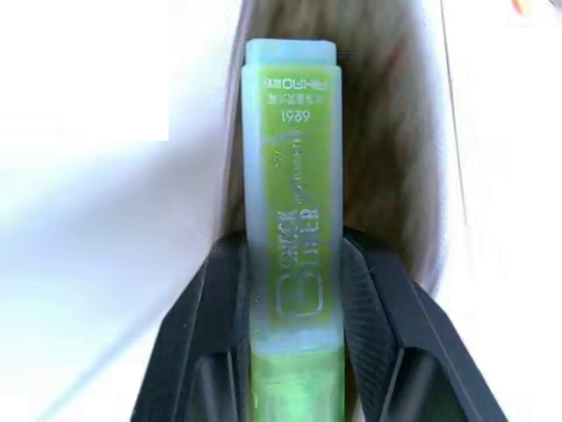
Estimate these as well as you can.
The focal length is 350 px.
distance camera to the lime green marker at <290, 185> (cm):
8.7
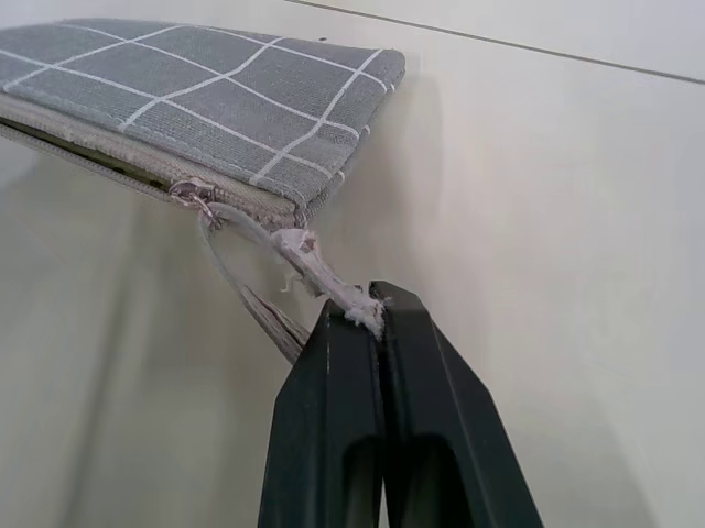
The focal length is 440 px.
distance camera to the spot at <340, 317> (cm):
7.4
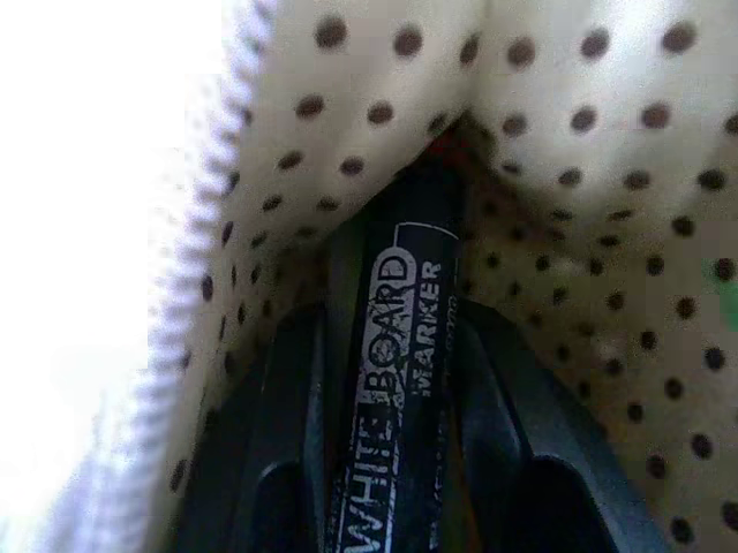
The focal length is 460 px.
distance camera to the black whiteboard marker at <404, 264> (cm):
8.5
